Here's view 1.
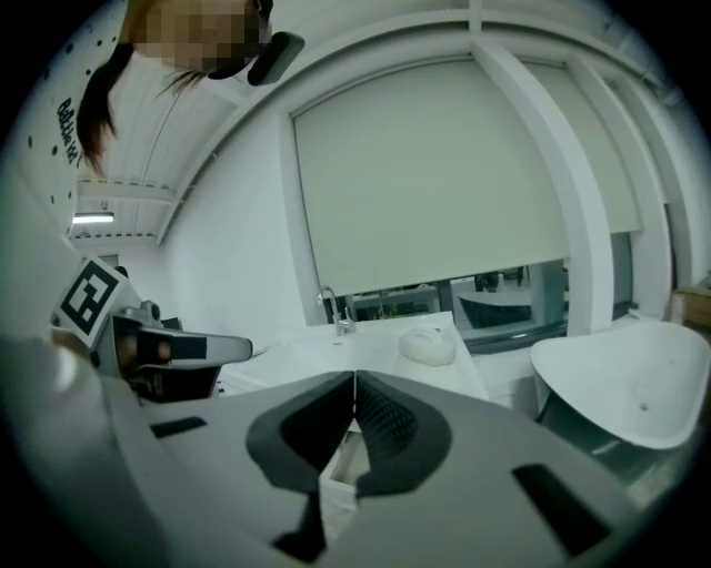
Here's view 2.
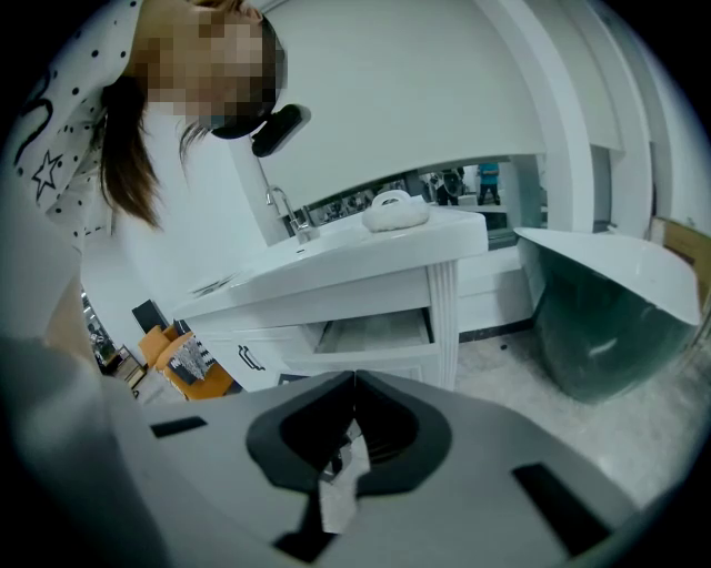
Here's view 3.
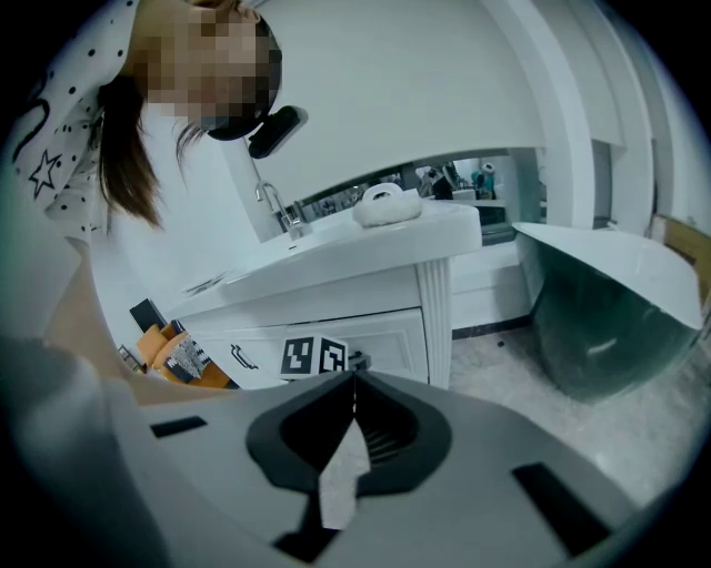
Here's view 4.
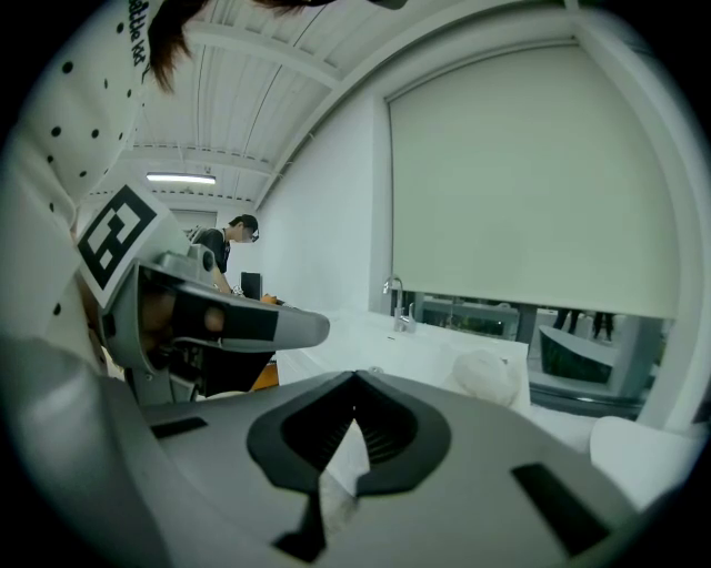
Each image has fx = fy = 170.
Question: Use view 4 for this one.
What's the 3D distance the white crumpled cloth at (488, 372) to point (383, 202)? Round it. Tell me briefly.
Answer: Close to 39 inches.

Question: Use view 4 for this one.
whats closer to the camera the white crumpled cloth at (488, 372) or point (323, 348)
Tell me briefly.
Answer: The white crumpled cloth at (488, 372) is closer.

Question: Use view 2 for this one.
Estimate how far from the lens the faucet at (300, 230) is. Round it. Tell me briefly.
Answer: Depth: 26 inches.

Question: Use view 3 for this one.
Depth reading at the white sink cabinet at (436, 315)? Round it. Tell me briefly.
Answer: Roughly 11 inches from the viewpoint.

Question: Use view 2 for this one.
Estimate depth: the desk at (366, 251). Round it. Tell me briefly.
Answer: Depth: 8 inches.

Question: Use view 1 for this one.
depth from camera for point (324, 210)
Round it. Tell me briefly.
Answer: About 40 inches.

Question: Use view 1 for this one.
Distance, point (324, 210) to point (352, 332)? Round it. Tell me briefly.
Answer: That's roughly 30 inches.

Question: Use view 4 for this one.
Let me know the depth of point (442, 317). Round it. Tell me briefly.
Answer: The camera is 52 inches from point (442, 317).

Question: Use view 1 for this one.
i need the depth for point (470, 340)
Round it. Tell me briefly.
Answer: 42 inches from the camera.

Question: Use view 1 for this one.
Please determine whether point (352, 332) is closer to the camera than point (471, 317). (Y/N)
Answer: Y

